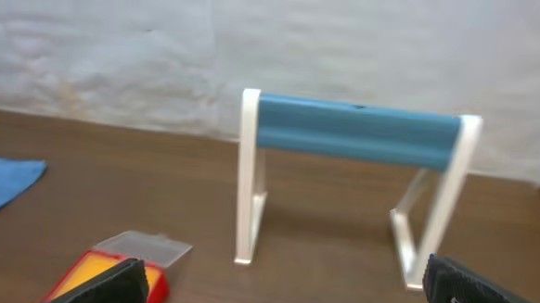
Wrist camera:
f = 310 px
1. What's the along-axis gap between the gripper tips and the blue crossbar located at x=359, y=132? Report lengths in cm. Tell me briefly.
Looks like 30.3cm.
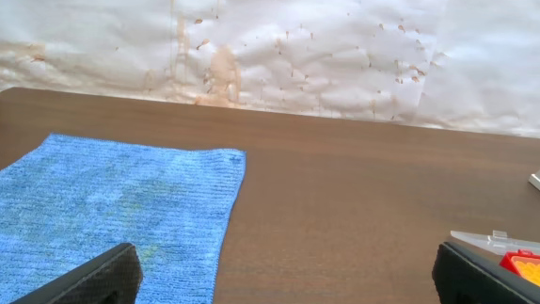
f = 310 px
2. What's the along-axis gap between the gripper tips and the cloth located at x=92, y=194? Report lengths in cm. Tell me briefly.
Looks like 20.8cm.
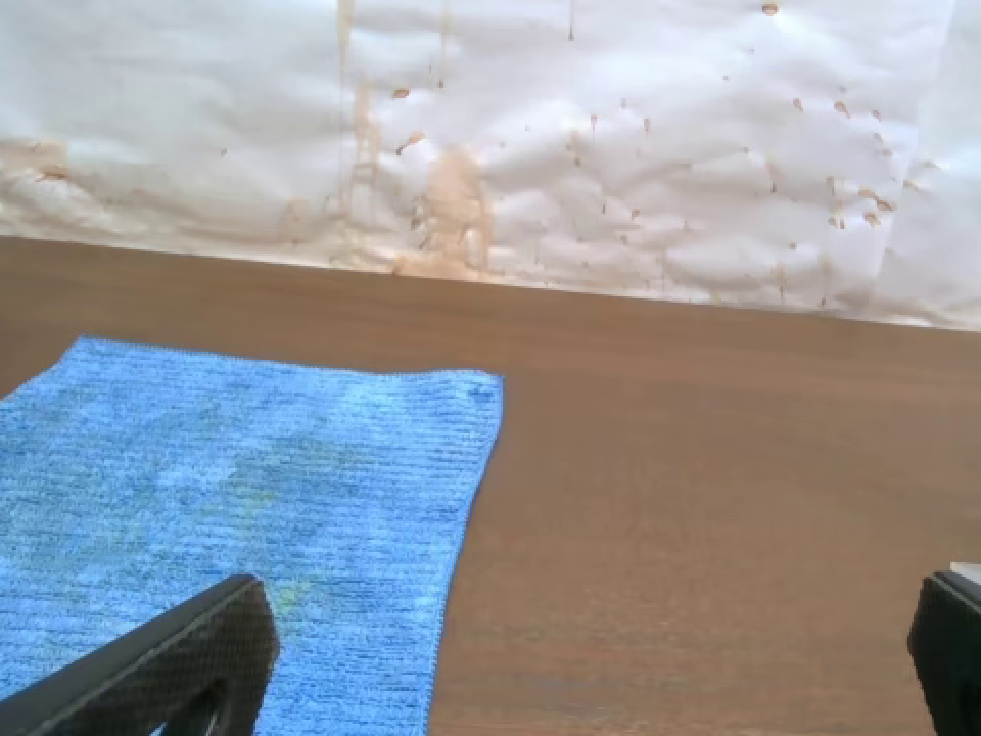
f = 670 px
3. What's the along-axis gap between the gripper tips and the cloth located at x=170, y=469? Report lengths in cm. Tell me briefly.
Looks like 20.8cm.
